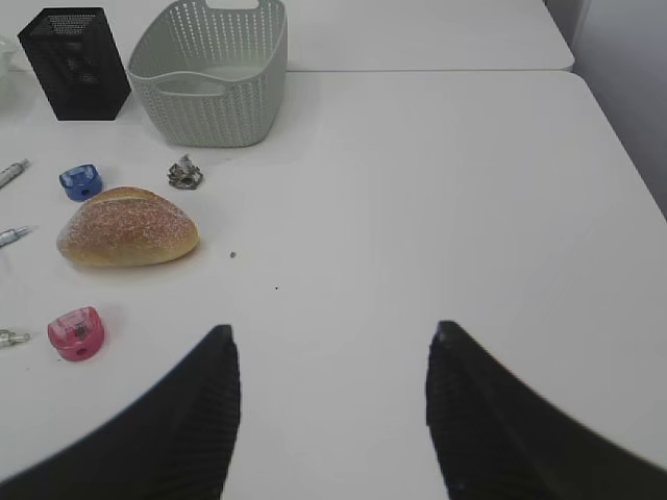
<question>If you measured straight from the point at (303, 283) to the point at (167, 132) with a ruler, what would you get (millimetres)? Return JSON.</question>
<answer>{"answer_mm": 254}</answer>
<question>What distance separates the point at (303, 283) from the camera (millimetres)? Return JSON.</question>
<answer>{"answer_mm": 447}</answer>
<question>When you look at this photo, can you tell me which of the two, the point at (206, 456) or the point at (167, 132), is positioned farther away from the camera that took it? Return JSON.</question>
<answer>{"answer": "point at (167, 132)"}</answer>
